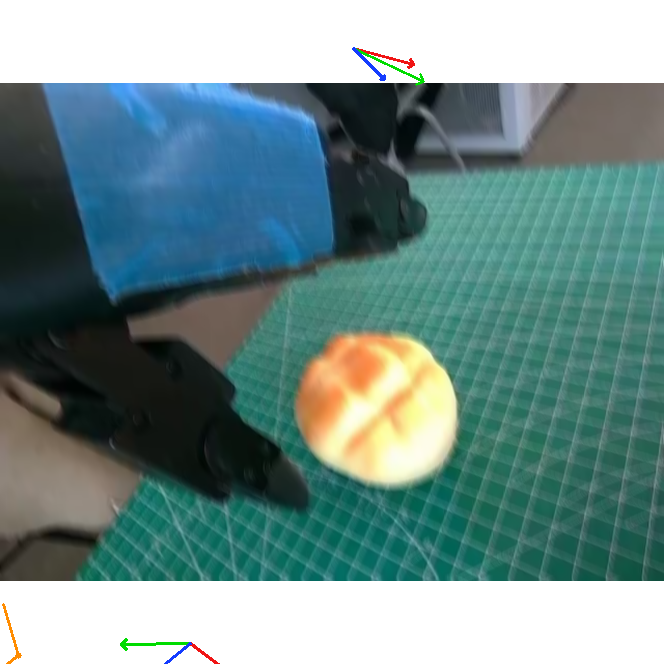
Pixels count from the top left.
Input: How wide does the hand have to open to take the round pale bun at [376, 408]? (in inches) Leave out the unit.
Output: 2.9
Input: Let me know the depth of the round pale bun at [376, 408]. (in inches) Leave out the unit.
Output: 6.9
